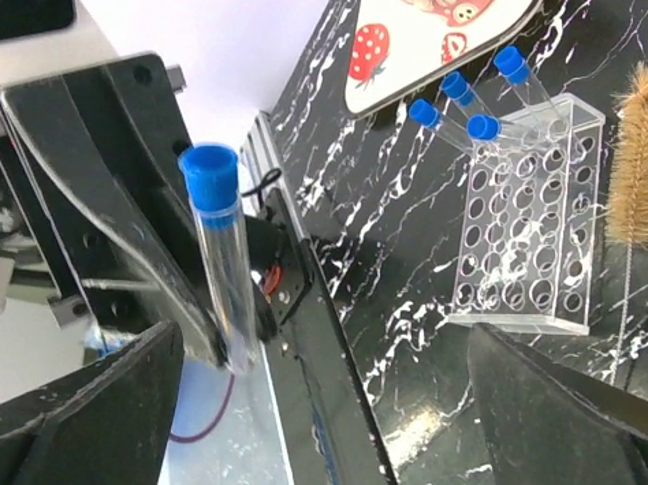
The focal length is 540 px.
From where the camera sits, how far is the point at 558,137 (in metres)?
0.30

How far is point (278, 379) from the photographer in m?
0.57

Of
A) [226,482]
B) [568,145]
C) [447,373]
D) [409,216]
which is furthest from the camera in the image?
[226,482]

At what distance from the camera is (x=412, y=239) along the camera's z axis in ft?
1.46

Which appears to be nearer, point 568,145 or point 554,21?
point 568,145

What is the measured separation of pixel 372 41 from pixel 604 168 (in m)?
0.34

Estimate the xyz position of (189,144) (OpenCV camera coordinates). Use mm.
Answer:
(-52, -38, 207)

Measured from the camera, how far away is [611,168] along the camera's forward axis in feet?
0.99

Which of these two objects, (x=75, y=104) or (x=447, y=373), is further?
(x=447, y=373)

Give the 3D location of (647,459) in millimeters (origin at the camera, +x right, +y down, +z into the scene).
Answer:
(37, 25, 59)

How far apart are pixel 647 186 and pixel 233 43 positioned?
64.9 cm

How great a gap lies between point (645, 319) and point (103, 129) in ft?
0.87

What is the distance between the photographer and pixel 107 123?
0.21 metres

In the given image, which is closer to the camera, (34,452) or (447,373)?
(34,452)

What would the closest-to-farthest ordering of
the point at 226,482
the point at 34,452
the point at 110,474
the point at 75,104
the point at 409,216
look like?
the point at 34,452 → the point at 110,474 → the point at 75,104 → the point at 409,216 → the point at 226,482

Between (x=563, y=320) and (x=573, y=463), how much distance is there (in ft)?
0.72

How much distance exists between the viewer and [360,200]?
0.53 metres

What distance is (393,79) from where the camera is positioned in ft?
1.73

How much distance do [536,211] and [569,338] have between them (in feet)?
0.28

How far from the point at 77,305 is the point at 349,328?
0.30 metres

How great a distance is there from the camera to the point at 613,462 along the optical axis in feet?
0.22

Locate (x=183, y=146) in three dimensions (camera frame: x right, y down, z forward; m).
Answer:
(-0.054, -0.037, 0.207)

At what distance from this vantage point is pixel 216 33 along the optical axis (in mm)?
769
